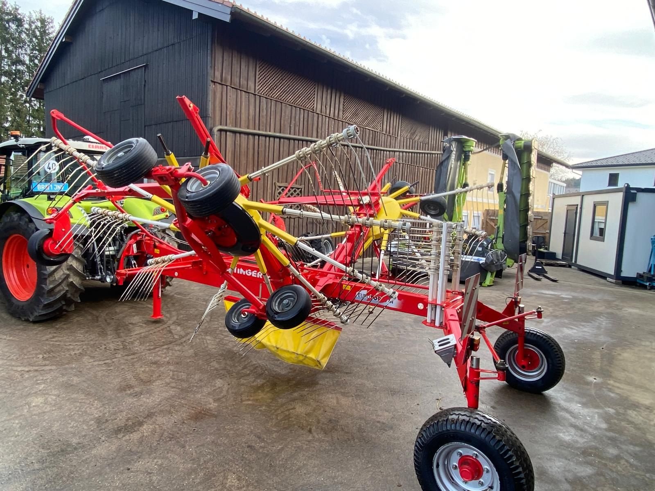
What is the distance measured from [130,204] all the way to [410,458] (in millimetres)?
4313

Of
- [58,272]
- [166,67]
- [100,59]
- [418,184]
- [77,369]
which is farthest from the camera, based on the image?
[418,184]

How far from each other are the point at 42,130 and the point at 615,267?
25303 millimetres

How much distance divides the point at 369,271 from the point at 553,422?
10.4 ft

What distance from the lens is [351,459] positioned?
2506mm

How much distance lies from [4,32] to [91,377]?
2611 cm

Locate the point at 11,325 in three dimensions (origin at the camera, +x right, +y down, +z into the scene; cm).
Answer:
(-350, 89, 450)

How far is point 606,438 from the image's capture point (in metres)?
2.88

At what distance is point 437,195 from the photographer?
150 inches

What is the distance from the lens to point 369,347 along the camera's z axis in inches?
175

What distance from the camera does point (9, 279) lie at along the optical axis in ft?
16.1

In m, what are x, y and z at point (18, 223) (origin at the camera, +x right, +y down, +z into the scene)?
(-3.49, -0.25, 4.59)

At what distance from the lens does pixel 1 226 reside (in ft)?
15.8

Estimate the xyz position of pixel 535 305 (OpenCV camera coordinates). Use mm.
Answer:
(3511, 1011, 6867)

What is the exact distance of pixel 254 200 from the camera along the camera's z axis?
8.64 meters

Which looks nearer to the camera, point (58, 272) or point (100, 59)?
point (58, 272)

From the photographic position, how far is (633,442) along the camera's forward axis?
9.32 feet

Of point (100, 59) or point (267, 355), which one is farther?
point (100, 59)

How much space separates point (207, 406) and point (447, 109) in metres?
12.4

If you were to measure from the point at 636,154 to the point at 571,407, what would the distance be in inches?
1250

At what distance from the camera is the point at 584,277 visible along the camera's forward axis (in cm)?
1052

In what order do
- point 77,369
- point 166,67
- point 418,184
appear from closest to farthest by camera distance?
1. point 77,369
2. point 166,67
3. point 418,184

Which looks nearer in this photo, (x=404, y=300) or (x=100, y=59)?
(x=404, y=300)
